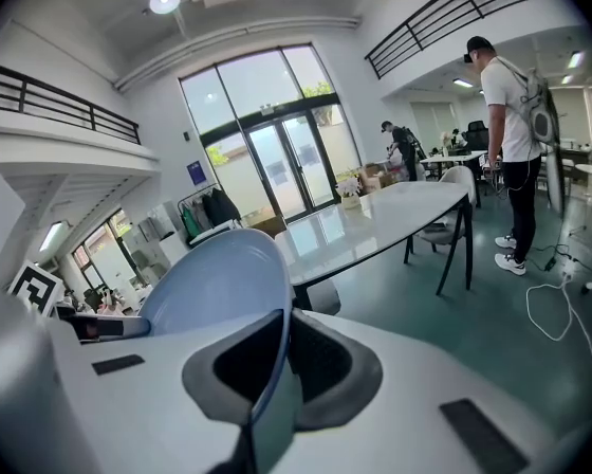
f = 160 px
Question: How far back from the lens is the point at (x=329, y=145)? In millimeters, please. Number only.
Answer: 3569

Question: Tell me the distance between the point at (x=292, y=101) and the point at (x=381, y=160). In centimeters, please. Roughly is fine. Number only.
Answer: 261

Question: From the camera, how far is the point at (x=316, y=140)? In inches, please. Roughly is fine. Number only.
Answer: 136

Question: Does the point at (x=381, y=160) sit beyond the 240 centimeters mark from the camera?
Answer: yes

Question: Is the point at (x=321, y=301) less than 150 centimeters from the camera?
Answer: yes

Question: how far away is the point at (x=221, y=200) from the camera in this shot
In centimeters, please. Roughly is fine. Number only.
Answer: 277

